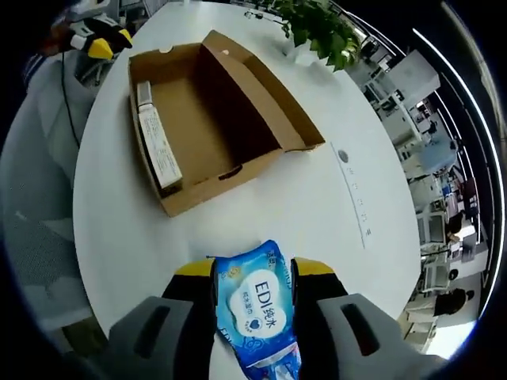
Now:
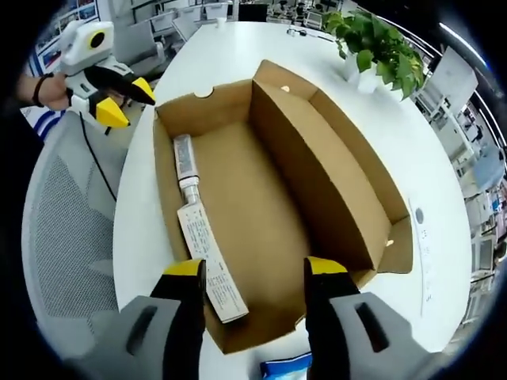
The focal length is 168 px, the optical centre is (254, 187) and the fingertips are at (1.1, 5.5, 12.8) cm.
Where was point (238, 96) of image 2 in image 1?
[189, 54]
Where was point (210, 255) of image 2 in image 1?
[158, 136]
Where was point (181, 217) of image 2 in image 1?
[141, 116]
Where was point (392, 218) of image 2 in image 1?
[306, 140]
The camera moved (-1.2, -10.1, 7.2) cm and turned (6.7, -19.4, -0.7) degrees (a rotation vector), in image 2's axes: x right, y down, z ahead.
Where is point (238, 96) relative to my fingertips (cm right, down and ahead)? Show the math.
Same point in image 1: (189, 54)
Lens distortion: too large to triangulate
Depth ≈ 23.0 cm
Right of the camera ≈ -2.5 cm
Down from the camera ≈ -14.1 cm
From the fingertips = (right, down, depth) - fingertips = (-2.5, -14.1, 23.0) - (1.1, 5.5, 12.8) = (-3.6, -19.6, 10.2) cm
If I closed now, would that point be between the fingertips? no
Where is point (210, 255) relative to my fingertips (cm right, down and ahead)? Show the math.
Same point in image 1: (158, 136)
Lens distortion: too large to triangulate
Depth ≈ 13.7 cm
Right of the camera ≈ -3.9 cm
Down from the camera ≈ 6.1 cm
From the fingertips = (right, down, depth) - fingertips = (-3.9, 6.1, 13.7) - (1.1, 5.5, 12.8) = (-5.0, 0.6, 0.9) cm
If I closed now, would that point be between the fingertips? no
